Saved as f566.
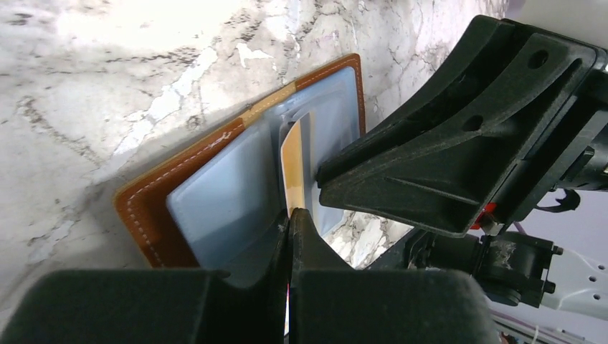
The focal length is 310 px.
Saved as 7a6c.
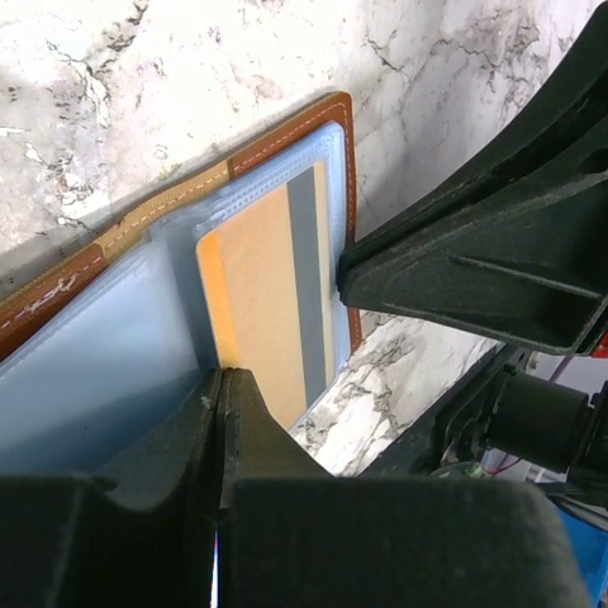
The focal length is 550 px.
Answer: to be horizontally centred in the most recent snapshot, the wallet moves right.
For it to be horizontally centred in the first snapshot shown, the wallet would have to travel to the right.
